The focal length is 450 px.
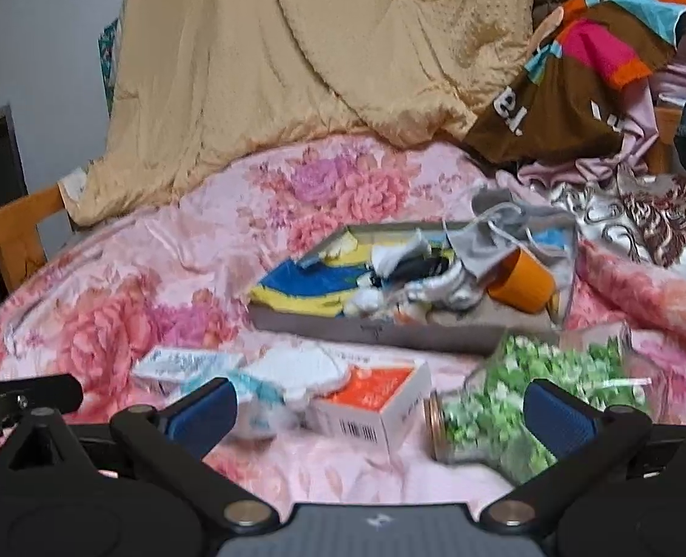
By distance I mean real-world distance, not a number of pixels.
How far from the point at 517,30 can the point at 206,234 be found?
71.1 centimetres

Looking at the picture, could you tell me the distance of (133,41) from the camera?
110.1cm

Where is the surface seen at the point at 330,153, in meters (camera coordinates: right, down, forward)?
(-0.026, -0.247, 0.871)

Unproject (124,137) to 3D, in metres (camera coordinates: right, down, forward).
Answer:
(-0.597, -0.374, 1.075)

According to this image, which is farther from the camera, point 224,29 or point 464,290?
point 224,29

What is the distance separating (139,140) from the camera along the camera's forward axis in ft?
3.462

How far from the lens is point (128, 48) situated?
43.40 inches

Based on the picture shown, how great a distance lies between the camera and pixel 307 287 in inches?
22.54

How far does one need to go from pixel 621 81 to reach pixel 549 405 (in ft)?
2.038

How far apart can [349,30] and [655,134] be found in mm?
766

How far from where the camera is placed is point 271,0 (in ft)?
3.346

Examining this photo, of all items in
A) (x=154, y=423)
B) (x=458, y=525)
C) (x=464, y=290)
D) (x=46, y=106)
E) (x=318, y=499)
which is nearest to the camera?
(x=458, y=525)

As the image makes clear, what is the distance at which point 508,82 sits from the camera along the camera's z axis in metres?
0.774

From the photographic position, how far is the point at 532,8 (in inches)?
29.41

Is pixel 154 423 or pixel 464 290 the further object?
pixel 464 290

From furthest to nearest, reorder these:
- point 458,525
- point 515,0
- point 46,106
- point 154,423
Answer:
1. point 46,106
2. point 515,0
3. point 154,423
4. point 458,525

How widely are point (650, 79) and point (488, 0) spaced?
15.78 inches

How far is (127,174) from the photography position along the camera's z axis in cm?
94.5

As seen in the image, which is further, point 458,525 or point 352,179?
point 352,179

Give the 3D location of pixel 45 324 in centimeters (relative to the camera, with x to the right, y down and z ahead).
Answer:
(-32.5, 5.0, 41.1)

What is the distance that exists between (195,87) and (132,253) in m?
0.627

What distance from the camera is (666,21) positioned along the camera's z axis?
466mm

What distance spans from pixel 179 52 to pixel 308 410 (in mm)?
1137
